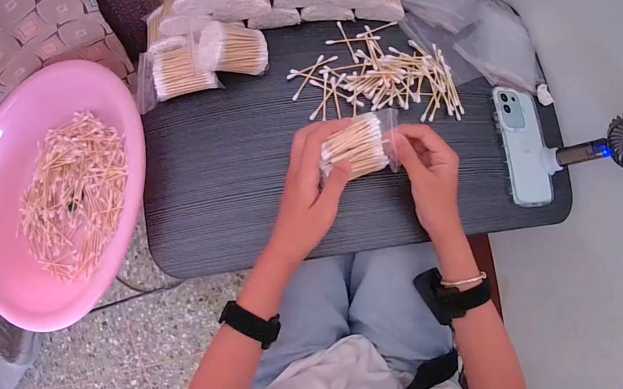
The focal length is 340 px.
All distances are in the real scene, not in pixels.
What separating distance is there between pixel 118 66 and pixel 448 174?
476mm

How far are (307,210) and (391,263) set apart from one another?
15.8 centimetres

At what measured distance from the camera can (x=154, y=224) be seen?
36.6 centimetres

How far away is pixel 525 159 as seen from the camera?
390 millimetres

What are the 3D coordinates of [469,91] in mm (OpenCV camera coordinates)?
(205, -147, 406)

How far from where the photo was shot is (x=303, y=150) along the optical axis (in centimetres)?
31.6

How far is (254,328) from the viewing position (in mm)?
304

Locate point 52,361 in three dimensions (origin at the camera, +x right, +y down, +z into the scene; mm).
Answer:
(-853, 467, 747)

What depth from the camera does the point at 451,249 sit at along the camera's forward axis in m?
0.33

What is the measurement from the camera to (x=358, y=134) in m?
0.33

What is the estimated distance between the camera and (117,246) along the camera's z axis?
0.31 m

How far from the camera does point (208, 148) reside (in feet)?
1.23

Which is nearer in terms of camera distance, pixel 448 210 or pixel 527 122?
pixel 448 210

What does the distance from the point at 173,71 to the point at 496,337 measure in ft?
1.49

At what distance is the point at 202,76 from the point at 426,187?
0.27m

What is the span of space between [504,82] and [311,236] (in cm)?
35.4

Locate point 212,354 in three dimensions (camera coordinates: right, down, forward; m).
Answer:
(-0.099, 0.150, 0.292)

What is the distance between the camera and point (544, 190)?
1.269 ft

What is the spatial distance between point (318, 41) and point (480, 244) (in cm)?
62.4
